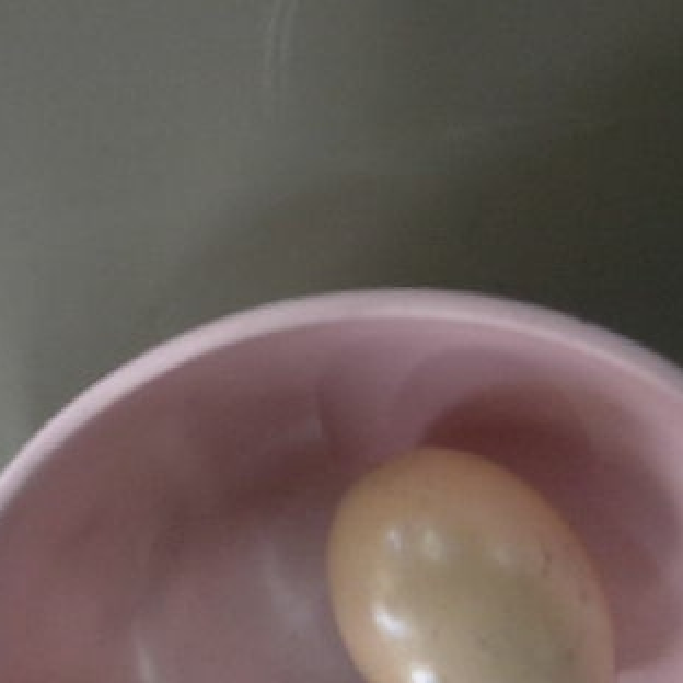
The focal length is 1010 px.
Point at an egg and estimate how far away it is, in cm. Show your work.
Location: (471, 616)
Endpoints: (356, 668), (585, 554)
Apparent size = √((585 - 356)² + (668 - 554)²) = 256 px
Physical size ≈ 4.2 cm
Depth = focal length · physical size / apparent size = 1010 · 4.2 / 256 = 16.6 cm
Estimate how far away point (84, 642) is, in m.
0.178
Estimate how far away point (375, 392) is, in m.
0.168
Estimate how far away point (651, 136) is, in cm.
17.2
